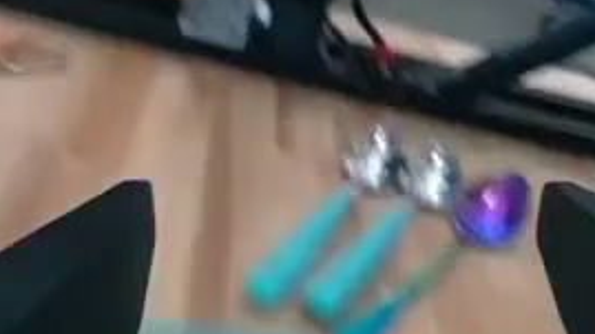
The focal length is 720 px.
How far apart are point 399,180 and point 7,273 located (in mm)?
413

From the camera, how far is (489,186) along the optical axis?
0.458 metres

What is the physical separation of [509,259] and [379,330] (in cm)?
12.5

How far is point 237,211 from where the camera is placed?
1.338 feet

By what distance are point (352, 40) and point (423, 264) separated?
0.237 metres

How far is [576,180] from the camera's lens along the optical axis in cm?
56.0

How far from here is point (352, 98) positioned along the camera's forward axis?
55.9cm

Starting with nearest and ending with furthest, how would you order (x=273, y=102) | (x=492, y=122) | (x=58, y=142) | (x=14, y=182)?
(x=14, y=182)
(x=58, y=142)
(x=273, y=102)
(x=492, y=122)

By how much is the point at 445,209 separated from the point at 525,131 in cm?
15.8

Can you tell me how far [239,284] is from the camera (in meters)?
0.362

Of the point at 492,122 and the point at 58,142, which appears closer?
the point at 58,142

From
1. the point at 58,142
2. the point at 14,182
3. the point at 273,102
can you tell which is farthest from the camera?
the point at 273,102

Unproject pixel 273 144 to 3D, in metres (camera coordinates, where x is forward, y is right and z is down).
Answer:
(0.475, -0.016, -0.015)

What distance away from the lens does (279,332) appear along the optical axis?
34.4 centimetres

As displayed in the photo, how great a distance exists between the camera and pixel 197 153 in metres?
0.440

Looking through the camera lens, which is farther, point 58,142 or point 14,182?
point 58,142

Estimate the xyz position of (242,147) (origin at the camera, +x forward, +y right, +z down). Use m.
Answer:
(0.461, -0.036, -0.014)

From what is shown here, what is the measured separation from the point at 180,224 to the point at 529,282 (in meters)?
0.209

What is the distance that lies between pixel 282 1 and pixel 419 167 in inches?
6.33

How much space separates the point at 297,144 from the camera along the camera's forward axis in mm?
483

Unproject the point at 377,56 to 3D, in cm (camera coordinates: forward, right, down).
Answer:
(57.8, 6.4, -9.0)

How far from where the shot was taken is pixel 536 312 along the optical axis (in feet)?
1.361
